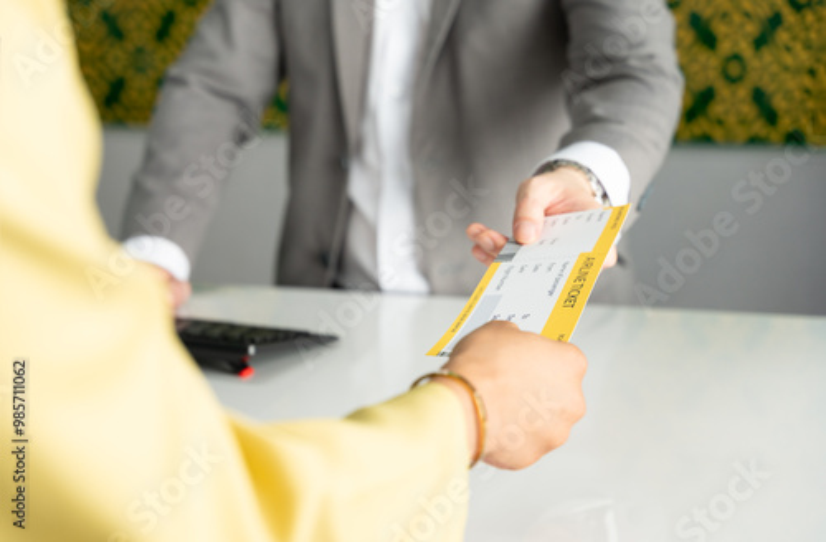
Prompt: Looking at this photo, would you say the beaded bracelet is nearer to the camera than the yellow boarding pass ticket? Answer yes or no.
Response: yes

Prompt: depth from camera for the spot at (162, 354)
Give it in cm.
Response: 68

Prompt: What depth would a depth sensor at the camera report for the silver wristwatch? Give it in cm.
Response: 125

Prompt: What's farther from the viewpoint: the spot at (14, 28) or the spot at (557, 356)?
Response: spot at (557, 356)

